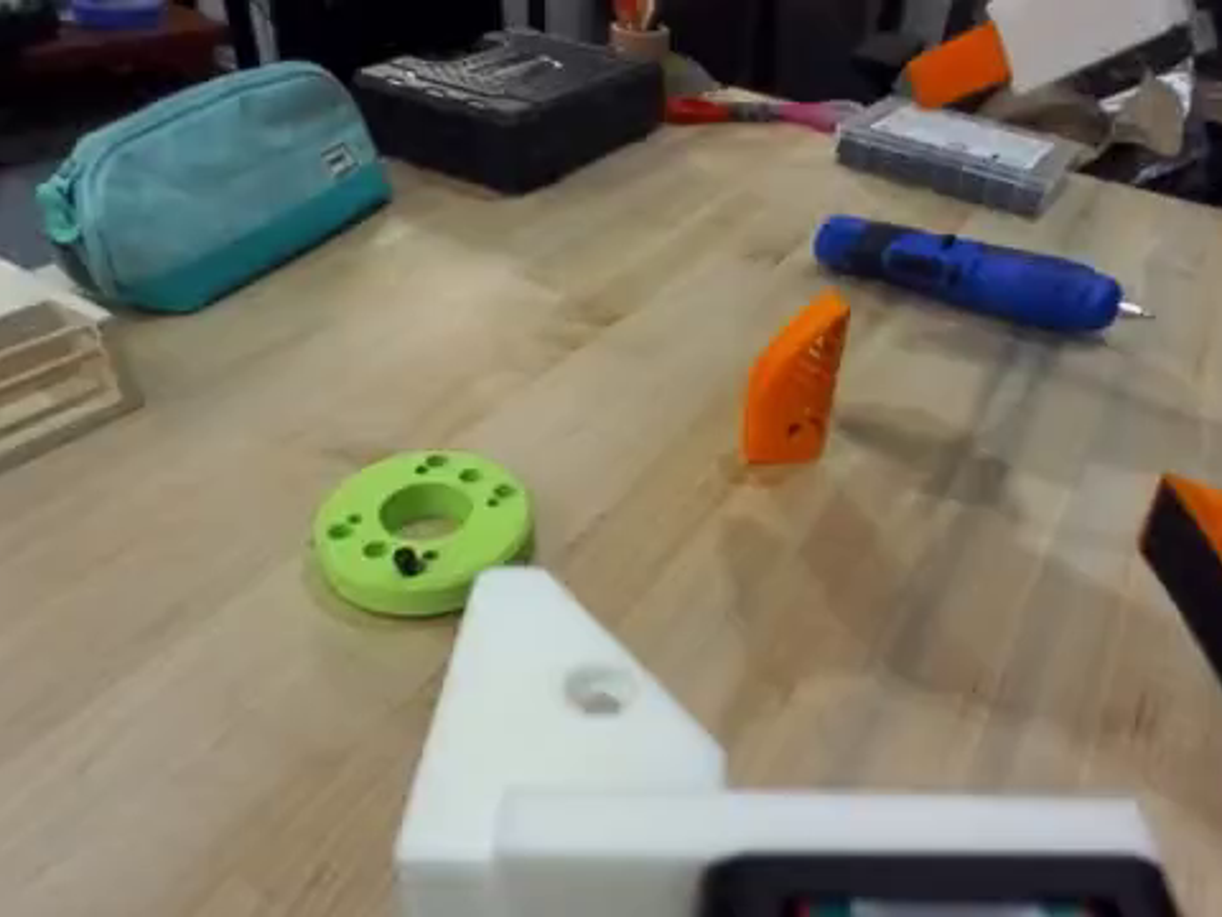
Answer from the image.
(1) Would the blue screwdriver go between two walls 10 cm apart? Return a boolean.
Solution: True
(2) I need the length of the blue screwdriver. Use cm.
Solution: 23.6
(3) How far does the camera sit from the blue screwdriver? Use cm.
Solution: 60.8
